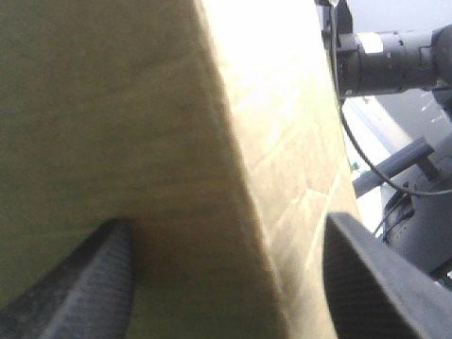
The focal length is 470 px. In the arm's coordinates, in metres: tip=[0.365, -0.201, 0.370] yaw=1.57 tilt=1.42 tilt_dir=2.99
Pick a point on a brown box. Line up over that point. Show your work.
Brown box: pixel (66, 65)
Where the gripper would land: (229, 248)
Error right in the image ≈ -0.058 m
Error up in the image ≈ 0.016 m
Image right, in the arm's axes = (cos(yaw), sin(yaw)) = (cos(1.57), sin(1.57)) = (0.001, 1.000)
Image up, in the arm's axes = (-sin(yaw), cos(yaw)) = (-1.000, 0.001)
Move = error right × image right + error up × image up = -0.058 × (0.001, 1.000) + 0.016 × (-1.000, 0.001) = (-0.016, -0.058) m
New position = tip + move = (0.365, -0.201) + (-0.016, -0.058) = (0.349, -0.259) m
Length of the move = √((-0.016)² + (-0.058)²) = 0.060 m
Lined up already (within 0.02 m)? 0.060 ≥ 0.02, so no
